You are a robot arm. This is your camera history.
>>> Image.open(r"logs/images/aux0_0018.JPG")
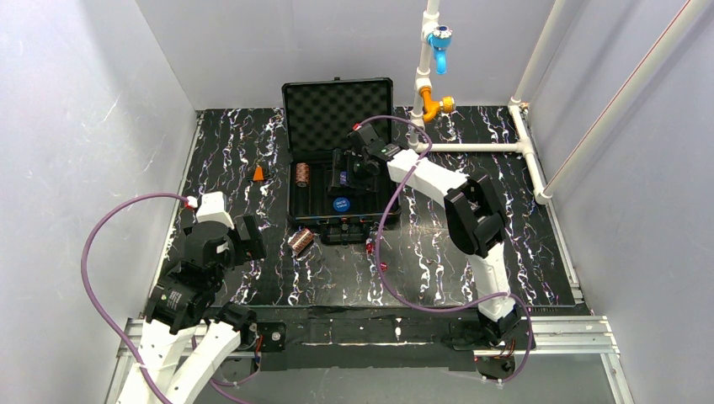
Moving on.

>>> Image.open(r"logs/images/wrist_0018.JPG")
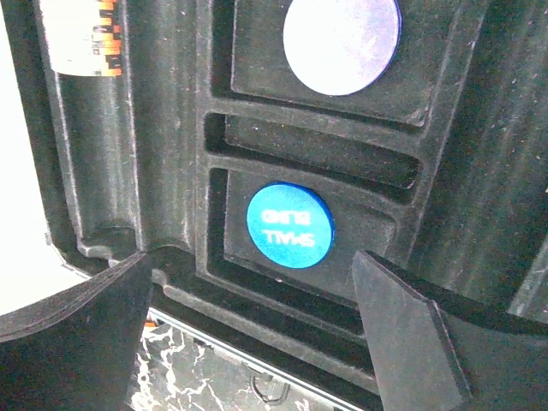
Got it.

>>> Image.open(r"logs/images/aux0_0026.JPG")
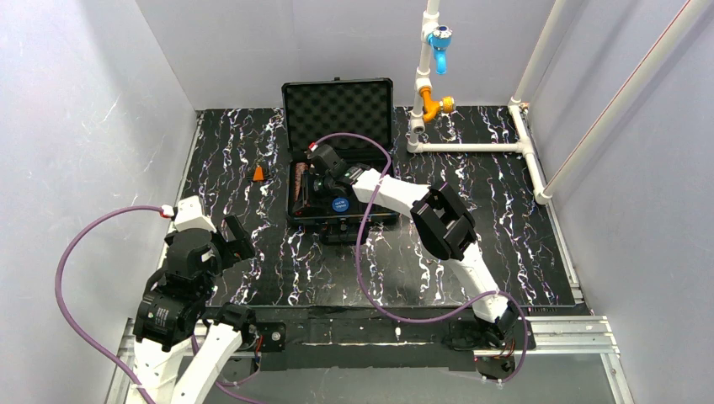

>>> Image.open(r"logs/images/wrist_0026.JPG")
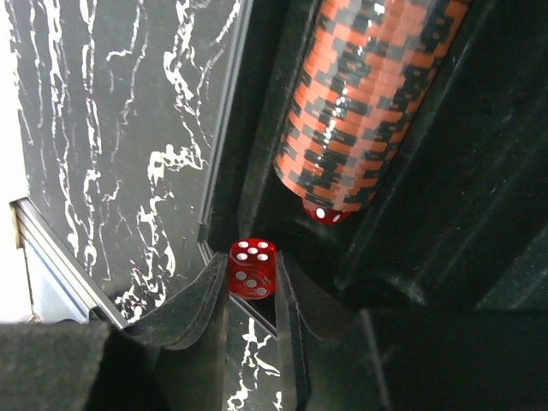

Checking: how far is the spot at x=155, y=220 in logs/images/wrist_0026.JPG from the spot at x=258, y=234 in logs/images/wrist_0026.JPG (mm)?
I get 143 millimetres.
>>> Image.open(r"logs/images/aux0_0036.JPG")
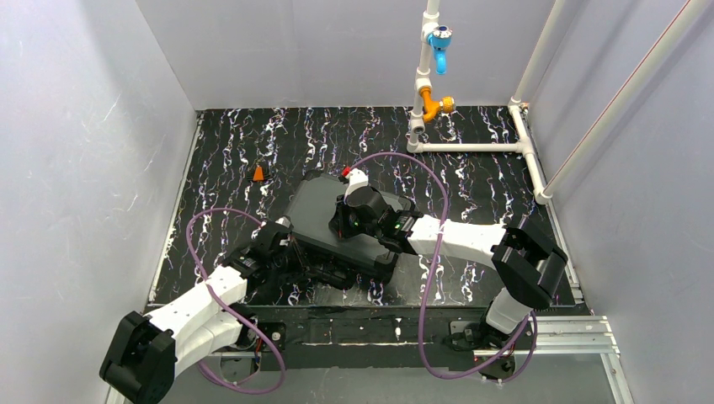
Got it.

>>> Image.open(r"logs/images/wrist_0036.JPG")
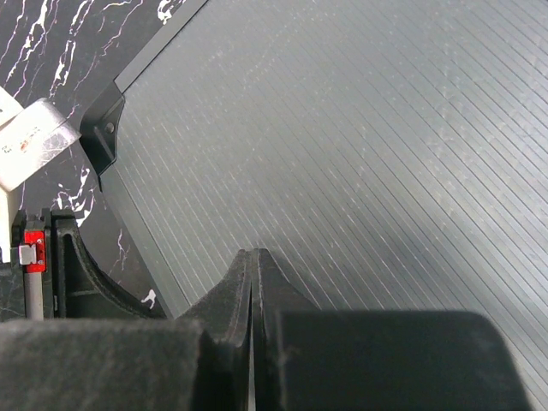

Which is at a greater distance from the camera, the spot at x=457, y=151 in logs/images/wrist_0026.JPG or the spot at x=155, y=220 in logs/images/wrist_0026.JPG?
The spot at x=155, y=220 in logs/images/wrist_0026.JPG is deeper.
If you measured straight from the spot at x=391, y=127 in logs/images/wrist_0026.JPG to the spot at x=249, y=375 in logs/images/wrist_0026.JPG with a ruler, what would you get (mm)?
About 219 millimetres, straight-line.
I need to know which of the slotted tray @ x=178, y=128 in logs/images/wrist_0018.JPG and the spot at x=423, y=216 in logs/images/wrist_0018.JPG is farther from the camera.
The slotted tray @ x=178, y=128 in logs/images/wrist_0018.JPG is more distant.
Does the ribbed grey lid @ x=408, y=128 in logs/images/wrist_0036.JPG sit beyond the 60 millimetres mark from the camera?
Yes
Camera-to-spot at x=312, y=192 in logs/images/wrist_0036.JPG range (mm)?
The camera is 149 millimetres from the spot at x=312, y=192 in logs/images/wrist_0036.JPG.
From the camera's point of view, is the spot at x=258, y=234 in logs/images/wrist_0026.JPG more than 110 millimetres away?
Yes
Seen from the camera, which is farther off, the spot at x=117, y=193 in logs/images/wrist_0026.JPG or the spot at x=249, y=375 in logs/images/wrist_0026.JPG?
Probably the spot at x=117, y=193 in logs/images/wrist_0026.JPG.
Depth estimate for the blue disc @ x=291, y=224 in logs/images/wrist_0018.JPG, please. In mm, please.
It's about 196 millimetres away.
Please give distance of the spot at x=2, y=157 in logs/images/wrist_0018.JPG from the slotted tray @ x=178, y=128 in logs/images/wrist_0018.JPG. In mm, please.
roughly 215 millimetres
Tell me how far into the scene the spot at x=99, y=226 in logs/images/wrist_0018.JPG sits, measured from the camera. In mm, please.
About 249 millimetres from the camera.
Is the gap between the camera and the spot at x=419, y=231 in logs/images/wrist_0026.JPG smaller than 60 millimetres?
No
